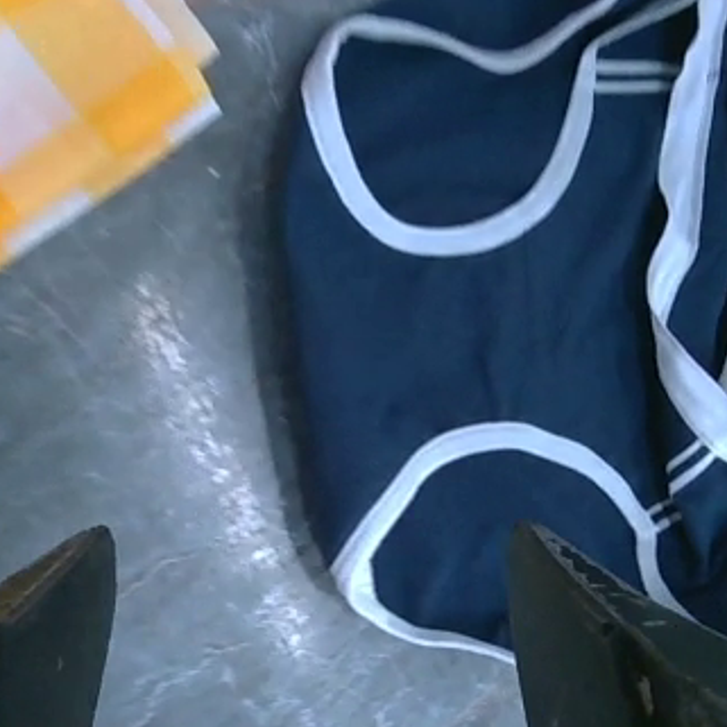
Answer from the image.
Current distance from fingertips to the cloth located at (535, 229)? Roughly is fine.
18cm.
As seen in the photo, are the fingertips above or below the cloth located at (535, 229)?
Below.
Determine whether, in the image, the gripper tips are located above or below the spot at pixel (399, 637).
Above.
